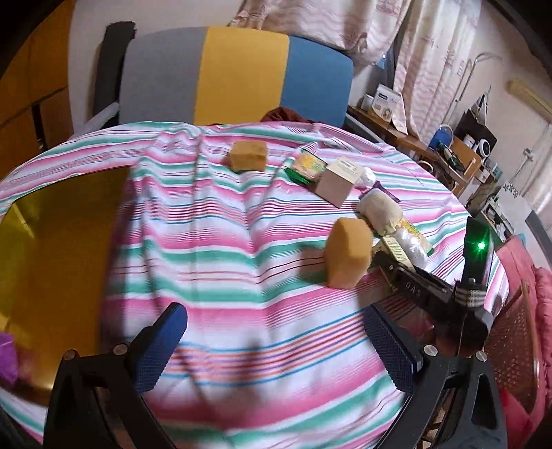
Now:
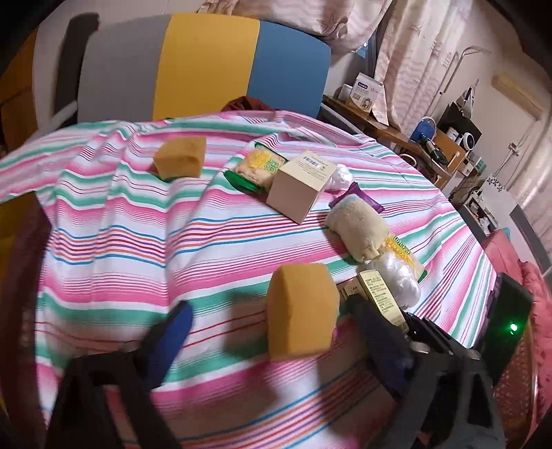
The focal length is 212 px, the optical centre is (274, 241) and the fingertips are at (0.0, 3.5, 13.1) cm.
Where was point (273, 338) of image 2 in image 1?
[332, 268]
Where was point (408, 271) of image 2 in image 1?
[417, 241]
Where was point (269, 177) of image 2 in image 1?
[317, 174]
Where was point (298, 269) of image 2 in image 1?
[349, 220]
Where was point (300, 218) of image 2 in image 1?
[340, 204]
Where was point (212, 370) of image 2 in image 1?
[292, 289]
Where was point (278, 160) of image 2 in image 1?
[320, 162]
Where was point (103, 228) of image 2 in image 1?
[198, 199]
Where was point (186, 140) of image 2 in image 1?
[251, 143]
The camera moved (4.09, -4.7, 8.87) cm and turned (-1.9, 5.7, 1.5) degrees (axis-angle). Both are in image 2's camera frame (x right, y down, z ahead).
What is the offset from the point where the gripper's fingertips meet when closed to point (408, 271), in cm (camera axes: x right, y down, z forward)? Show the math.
Match in image 1: (417, 241)
Lens distortion: too large to triangulate
Estimated depth ≈ 19.5 cm
Right of the camera ≈ 14.6 cm
Down from the camera ≈ 3.3 cm
From the fingertips = (right, down, depth) − fingertips = (14.6, 3.3, 19.5) − (0.0, 3.5, 13.1) = (14.6, -0.2, 6.4) cm
Between the fingers? no
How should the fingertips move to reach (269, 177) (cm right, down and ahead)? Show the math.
Match in image 1: (317, 174)
Lens distortion: too large to triangulate
Estimated depth ≈ 25.9 cm
Right of the camera ≈ -0.5 cm
Down from the camera ≈ -8.1 cm
From the fingertips = (right, down, depth) − fingertips = (-0.5, -8.1, 25.9) − (0.0, 3.5, 13.1) = (-0.5, -11.6, 12.8) cm
Between the fingers? no
